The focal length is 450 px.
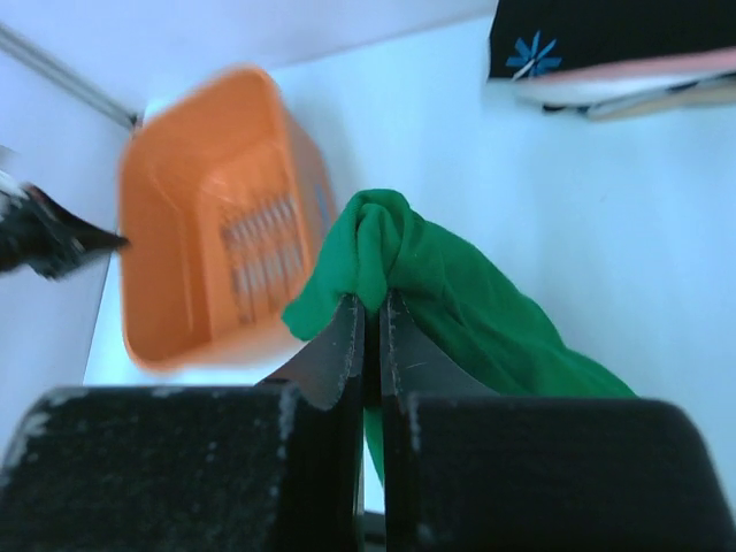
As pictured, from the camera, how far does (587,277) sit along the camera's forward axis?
0.52 metres

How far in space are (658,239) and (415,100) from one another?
0.39m

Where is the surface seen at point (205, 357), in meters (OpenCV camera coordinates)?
(-0.209, 0.097, 0.557)

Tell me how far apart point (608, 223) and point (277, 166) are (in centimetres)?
50.2

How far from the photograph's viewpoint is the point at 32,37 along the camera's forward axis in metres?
0.75

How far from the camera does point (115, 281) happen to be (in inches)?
33.13

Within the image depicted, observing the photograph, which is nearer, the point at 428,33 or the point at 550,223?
the point at 550,223

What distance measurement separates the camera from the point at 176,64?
795 mm

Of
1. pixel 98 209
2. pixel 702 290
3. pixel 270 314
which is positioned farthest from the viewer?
pixel 98 209

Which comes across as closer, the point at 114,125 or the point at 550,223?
the point at 550,223

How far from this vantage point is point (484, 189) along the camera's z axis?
0.60 meters

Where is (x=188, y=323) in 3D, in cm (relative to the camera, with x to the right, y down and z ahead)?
(-28.4, 6.8, 68.7)

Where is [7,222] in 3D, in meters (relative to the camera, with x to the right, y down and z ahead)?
(-0.412, -0.064, 0.501)

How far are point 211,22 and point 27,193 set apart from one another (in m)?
0.38

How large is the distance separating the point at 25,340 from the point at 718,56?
1.06 meters

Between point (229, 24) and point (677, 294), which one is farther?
point (229, 24)

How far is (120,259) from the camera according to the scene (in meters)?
0.63

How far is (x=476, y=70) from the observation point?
659 millimetres

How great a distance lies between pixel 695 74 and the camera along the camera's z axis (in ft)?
1.43

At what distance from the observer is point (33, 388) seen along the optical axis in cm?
80.2

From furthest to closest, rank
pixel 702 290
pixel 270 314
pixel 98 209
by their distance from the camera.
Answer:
pixel 98 209 → pixel 270 314 → pixel 702 290

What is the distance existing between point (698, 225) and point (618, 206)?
0.276 ft

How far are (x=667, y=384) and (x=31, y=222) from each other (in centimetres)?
73.3
